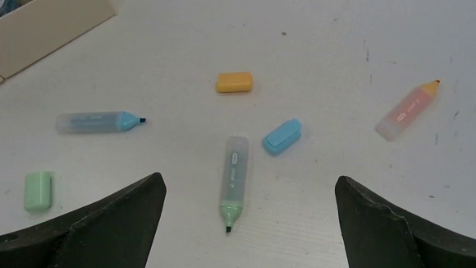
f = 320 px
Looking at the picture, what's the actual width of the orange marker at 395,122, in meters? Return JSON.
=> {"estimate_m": 0.025}
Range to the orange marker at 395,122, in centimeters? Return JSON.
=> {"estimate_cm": 37.1}
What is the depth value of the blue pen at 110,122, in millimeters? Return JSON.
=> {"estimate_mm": 368}
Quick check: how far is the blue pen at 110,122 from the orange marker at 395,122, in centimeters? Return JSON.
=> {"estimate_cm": 32.9}
